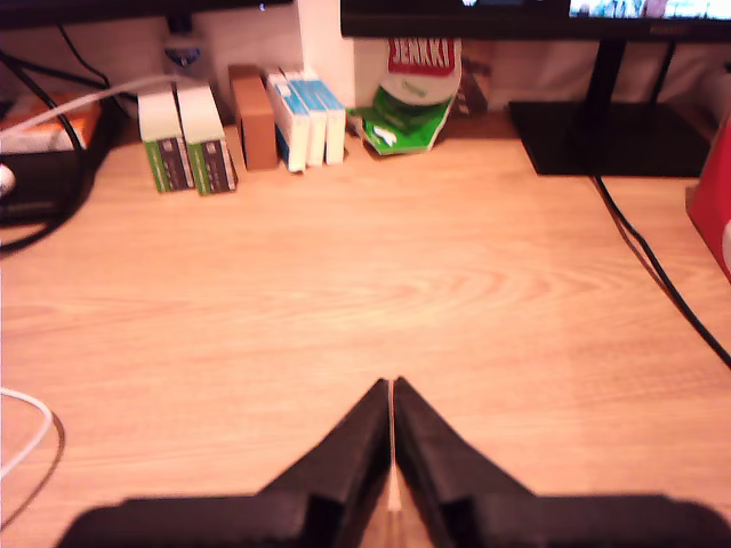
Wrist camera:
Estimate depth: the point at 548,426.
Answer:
Around 0.265 meters.
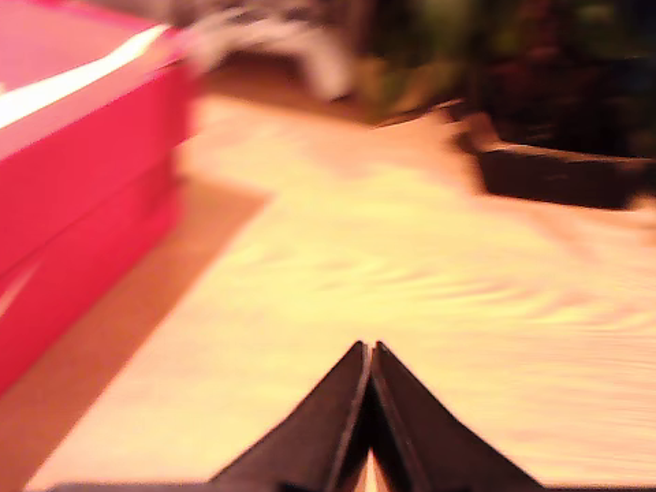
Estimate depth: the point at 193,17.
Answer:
Around 0.591 meters.
